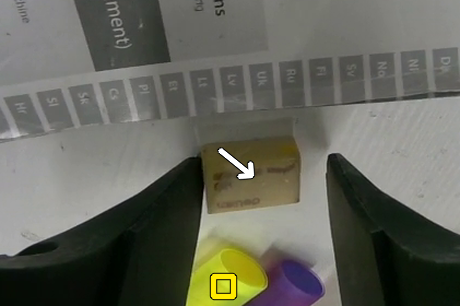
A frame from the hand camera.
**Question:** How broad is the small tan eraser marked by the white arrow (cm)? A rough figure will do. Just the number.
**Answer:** 3

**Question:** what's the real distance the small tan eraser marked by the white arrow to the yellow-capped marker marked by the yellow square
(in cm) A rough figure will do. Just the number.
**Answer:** 5

